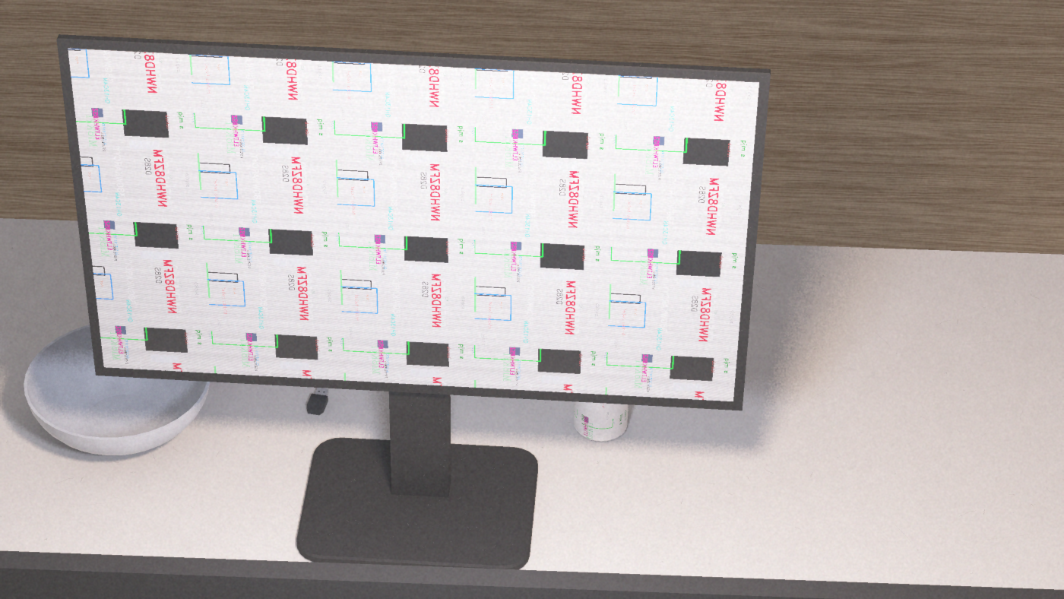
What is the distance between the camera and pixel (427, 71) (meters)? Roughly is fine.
2.2 m
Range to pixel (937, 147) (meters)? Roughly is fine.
4.4 m
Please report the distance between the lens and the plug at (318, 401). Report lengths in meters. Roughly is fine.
2.6 m
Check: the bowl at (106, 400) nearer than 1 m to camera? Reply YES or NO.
NO
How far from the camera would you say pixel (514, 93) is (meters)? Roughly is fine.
2.2 m
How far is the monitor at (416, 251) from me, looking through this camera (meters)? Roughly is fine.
2.3 m
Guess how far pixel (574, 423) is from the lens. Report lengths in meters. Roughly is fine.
2.6 m
